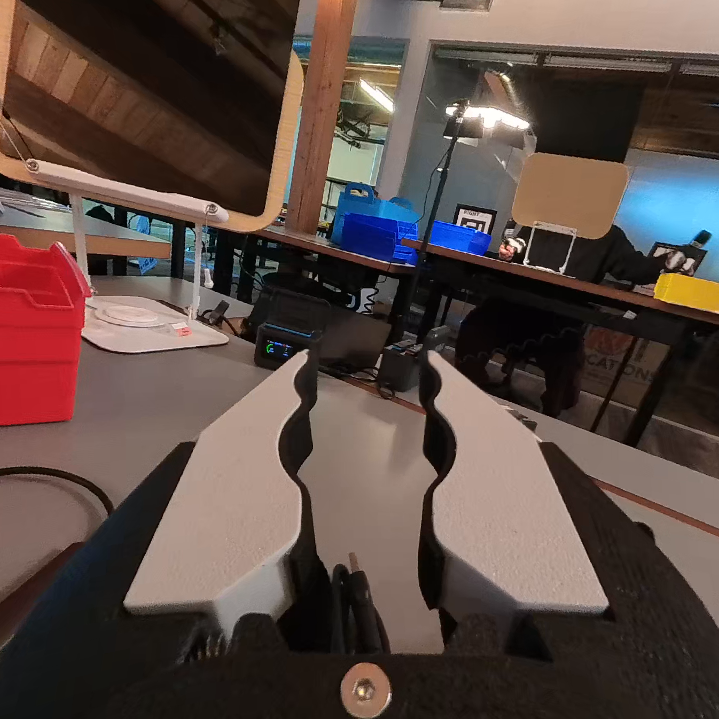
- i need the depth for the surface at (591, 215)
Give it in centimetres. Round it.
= 148
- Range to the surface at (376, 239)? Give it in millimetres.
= 1972
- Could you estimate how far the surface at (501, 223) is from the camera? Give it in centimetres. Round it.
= 373
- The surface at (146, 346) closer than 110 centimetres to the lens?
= yes
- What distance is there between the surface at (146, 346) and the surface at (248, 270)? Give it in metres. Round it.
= 2.25
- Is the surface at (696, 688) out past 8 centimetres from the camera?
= no
